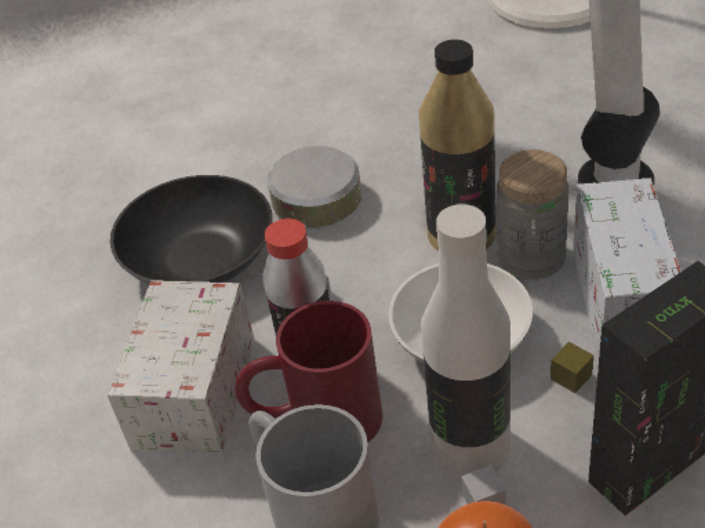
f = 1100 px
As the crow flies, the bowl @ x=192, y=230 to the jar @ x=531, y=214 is 325 mm.
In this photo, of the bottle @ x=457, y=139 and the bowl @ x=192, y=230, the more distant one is the bowl.
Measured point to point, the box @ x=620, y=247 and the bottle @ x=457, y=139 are 156 mm apart.
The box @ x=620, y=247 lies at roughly 846 mm from the camera.
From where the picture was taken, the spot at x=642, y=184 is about 897 mm away.
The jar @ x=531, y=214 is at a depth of 880 mm.
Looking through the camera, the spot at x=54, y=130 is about 1163 mm away.
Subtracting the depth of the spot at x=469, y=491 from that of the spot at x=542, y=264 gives 154 mm.
